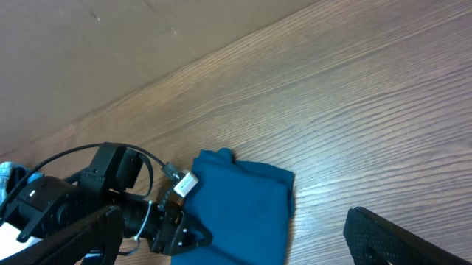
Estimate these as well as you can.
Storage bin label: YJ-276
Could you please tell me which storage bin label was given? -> The storage bin label given is YJ-276.
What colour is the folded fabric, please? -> Dark navy blue
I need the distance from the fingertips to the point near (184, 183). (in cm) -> 32.6
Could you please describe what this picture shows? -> A folded dark blue cloth lies on a brown wood-grain surface, with a black device with a cable to its left and dark gripper fingers at the lower edges.
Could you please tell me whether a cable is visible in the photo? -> Yes, a black cable is visible on the left side.
